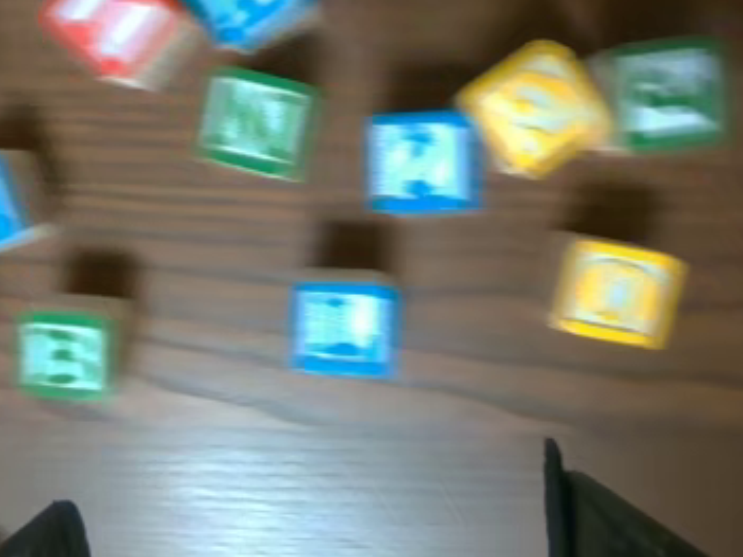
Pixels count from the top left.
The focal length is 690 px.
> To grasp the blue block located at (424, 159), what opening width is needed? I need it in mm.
Best guess: 34 mm.
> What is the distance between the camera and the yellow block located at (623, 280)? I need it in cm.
The depth is 21.4 cm.
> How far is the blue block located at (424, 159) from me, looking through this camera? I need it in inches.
Its depth is about 8.4 in.
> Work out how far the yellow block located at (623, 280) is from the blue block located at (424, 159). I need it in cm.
Straight line: 7.3 cm.
